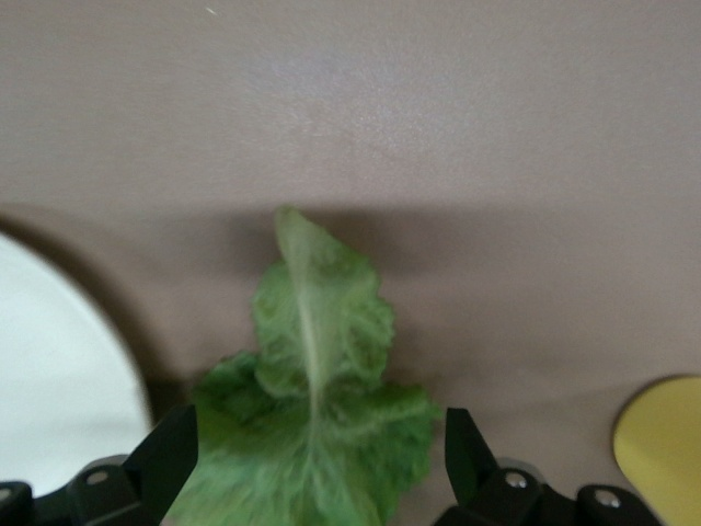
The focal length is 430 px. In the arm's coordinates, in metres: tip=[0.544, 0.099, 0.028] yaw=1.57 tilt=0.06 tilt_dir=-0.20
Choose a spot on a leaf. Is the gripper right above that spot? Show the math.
Leaf: at (318, 416)
Spot straight below the gripper: (327, 404)
Offset right in the picture ~ -0.004 m
Offset up in the picture ~ -0.005 m
Picture right, in the arm's axes = (cos(yaw), sin(yaw)) = (cos(1.57), sin(1.57)) = (0.001, 1.000)
Picture up, in the arm's axes = (-sin(yaw), cos(yaw)) = (-1.000, 0.001)
Move = offset right * picture right + offset up * picture up = -0.004 * (0.001, 1.000) + (-0.005) * (-1.000, 0.001) = (0.005, -0.004) m
Goal = tip + move = (0.544, 0.099) + (0.005, -0.004) = (0.549, 0.095) m
Length of the move = sqrt(0.005**2 + (-0.004)**2) = 0.006 m
Lined up (within 0.02 m)? 0.006 < 0.02, so yes
